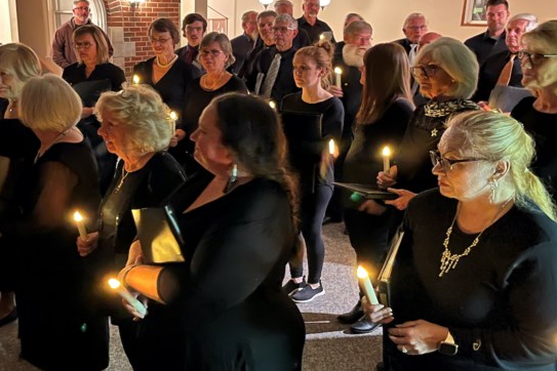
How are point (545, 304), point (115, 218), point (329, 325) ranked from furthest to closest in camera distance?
point (329, 325), point (115, 218), point (545, 304)

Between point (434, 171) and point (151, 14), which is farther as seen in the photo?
point (151, 14)

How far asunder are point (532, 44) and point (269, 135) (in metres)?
1.27

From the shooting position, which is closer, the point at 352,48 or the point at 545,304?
the point at 545,304

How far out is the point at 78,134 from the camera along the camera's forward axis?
2483mm

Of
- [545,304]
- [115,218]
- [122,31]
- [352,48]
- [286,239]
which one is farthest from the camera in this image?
[122,31]

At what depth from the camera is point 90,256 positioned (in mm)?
2520

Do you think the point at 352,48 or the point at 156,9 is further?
the point at 156,9

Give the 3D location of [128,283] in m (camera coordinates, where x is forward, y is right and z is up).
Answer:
(1.79, -0.44, -0.29)

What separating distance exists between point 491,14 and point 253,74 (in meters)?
2.25

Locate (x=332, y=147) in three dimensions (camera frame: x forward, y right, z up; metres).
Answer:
(3.74, 0.31, 0.22)

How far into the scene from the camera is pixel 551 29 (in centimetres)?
242

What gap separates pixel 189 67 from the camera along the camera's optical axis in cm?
486

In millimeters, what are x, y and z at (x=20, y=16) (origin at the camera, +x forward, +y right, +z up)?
(10775, -4527, 2950)

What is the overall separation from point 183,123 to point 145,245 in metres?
2.87

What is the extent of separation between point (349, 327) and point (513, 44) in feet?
9.72

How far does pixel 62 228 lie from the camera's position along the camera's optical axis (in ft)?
8.01

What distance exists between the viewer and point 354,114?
4.86m

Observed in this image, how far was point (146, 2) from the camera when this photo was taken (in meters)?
9.27

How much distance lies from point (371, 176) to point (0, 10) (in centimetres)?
912

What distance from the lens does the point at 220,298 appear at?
1597 mm

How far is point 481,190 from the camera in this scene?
5.07 feet

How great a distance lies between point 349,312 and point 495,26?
11.1 ft
